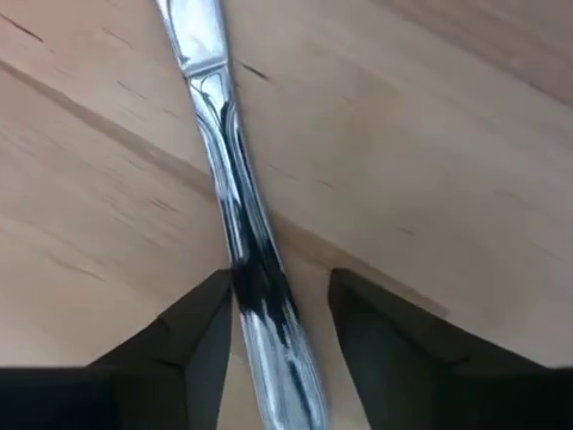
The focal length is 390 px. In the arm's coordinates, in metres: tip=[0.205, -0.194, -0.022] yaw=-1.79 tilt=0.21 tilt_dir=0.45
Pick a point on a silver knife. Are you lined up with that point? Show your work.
Silver knife: pixel (282, 362)
Going straight down, the gripper lands at: (283, 285)
Gap right in the image ~ 0.001 m
Gap up in the image ~ -0.013 m
Image right, in the arm's axes = (cos(yaw), sin(yaw)) = (cos(-1.79), sin(-1.79)) = (-0.217, -0.976)
Image up, in the arm's axes = (-sin(yaw), cos(yaw)) = (0.976, -0.217)
Move = gap right * image right + gap up * image up = 0.001 * (-0.217, -0.976) + (-0.013) * (0.976, -0.217) = (-0.013, 0.002) m
Target = tip + move = (0.205, -0.194) + (-0.013, 0.002) = (0.192, -0.192) m
Length of the move = sqrt((-0.013)**2 + 0.002**2) = 0.013 m
Lined up (within 0.02 m)? 0.013 < 0.02, so yes
